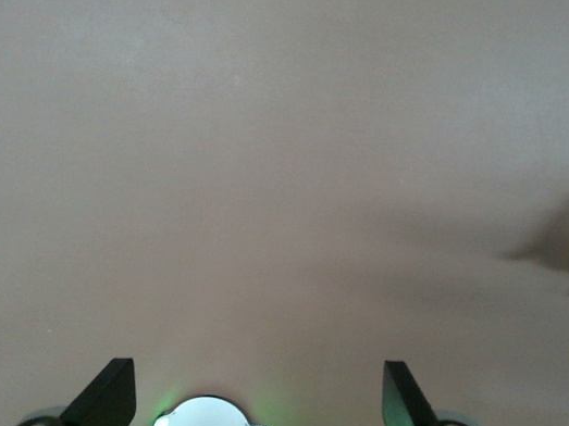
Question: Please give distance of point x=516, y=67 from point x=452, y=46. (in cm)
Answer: roughly 9 cm

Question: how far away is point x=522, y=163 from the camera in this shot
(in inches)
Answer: Point x=522, y=163 sits about 24 in away.

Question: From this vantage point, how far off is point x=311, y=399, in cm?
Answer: About 70 cm from the camera.

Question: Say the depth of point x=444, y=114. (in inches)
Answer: The camera is 23 in from point x=444, y=114.

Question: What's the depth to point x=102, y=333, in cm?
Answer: Looks like 69 cm.

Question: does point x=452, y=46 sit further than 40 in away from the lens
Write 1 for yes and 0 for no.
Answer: 0

